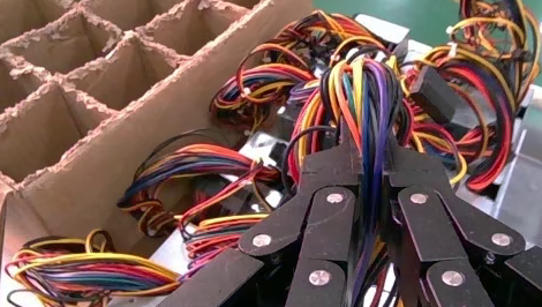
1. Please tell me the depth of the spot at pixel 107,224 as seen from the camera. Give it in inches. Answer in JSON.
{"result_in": 17.4}
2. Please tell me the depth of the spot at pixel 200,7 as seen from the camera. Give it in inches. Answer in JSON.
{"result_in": 22.7}
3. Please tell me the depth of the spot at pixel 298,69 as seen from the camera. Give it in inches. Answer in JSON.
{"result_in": 17.7}
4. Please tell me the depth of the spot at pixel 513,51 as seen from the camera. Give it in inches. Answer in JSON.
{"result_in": 17.2}
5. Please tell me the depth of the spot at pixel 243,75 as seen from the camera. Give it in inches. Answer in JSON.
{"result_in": 18.1}
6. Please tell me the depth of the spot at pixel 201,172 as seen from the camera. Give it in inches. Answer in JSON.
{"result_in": 16.1}
